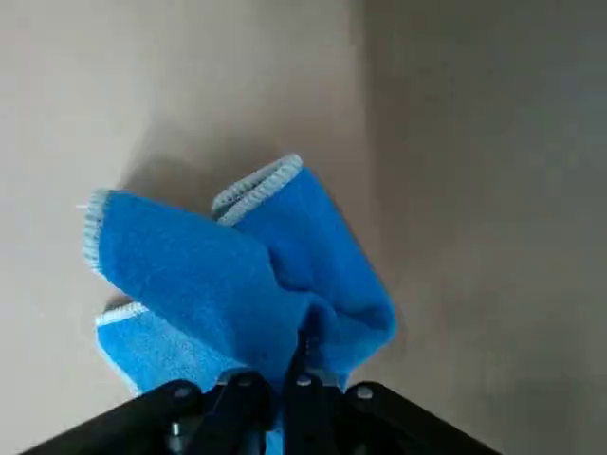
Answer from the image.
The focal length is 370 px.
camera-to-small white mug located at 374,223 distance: Not in the image
pixel 237,346 depth estimate: 13.1 centimetres
